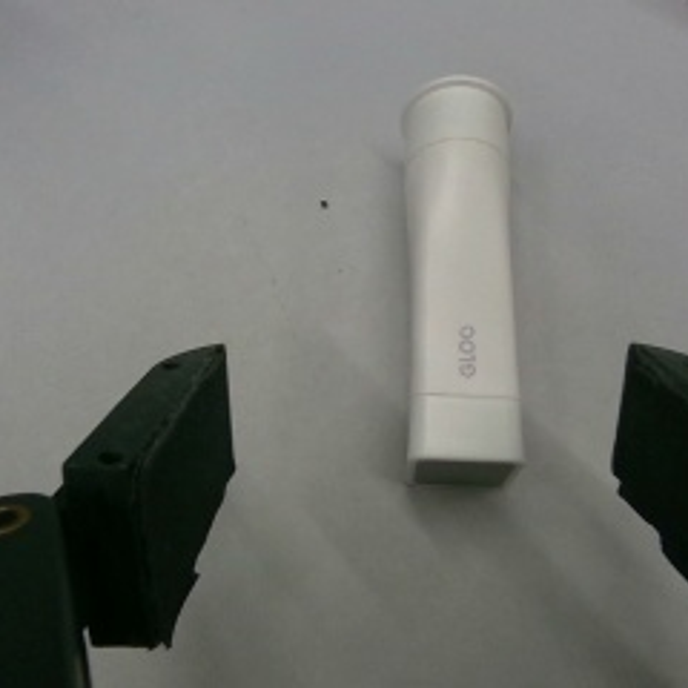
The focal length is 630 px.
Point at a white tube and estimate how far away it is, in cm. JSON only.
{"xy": [462, 293], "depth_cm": 11.8}
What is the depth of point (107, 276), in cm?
14.8
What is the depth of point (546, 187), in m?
0.158
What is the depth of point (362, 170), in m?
0.162
